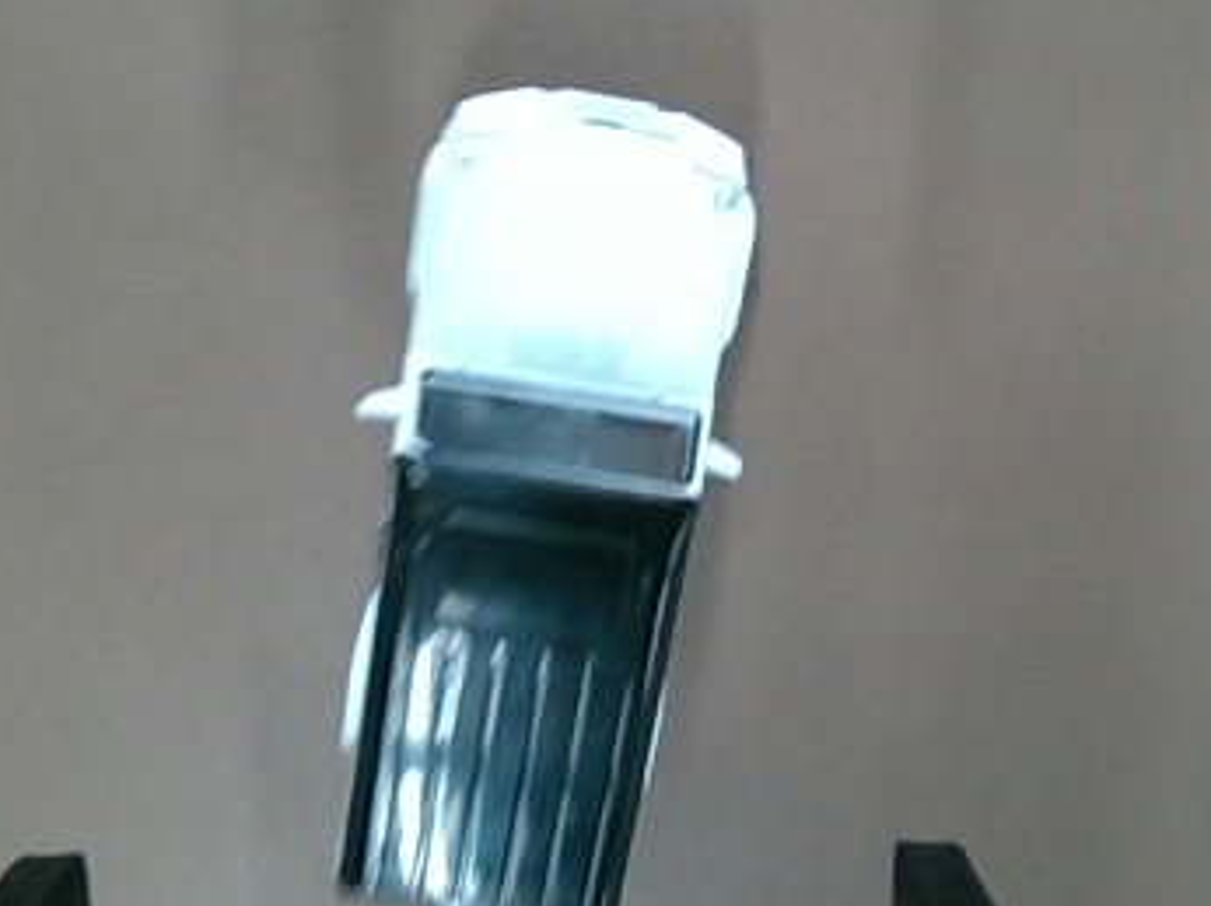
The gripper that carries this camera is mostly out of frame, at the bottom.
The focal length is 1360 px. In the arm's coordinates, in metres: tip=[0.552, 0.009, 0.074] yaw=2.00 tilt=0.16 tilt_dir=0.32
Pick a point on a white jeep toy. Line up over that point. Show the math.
White jeep toy: pixel (537, 564)
Spot straight below the gripper: (517, 745)
Offset right in the picture ≈ 0.004 m
Offset up in the picture ≈ 0.027 m
Picture right, in the arm's axes = (cos(yaw), sin(yaw)) = (cos(2.00), sin(2.00)) = (-0.416, 0.909)
Picture up, in the arm's axes = (-sin(yaw), cos(yaw)) = (-0.909, -0.416)
Move = offset right × picture right + offset up × picture up = 0.004 × (-0.416, 0.909) + 0.027 × (-0.909, -0.416) = (-0.026, -0.008) m
Target = tip + move = (0.552, 0.009) + (-0.026, -0.008) = (0.526, 0.001) m
Distance to move = √((-0.026)² + (-0.008)²) = 0.027 m
Lined up before moving (within 0.02 m)? 0.027 ≥ 0.02, so no
